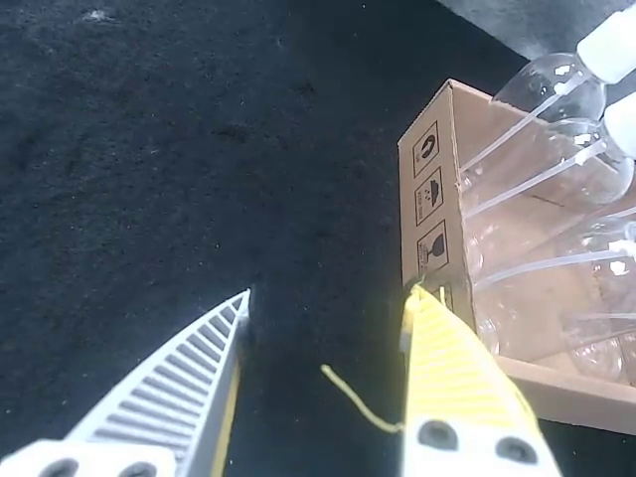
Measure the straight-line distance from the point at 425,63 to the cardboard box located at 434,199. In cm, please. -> 17.1 cm
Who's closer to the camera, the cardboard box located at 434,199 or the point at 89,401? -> the point at 89,401
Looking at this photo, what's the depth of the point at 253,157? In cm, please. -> 23.8 cm
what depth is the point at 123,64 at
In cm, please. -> 23.6 cm
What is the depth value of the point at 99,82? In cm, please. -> 22.4 cm
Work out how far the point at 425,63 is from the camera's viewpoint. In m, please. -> 0.346 m
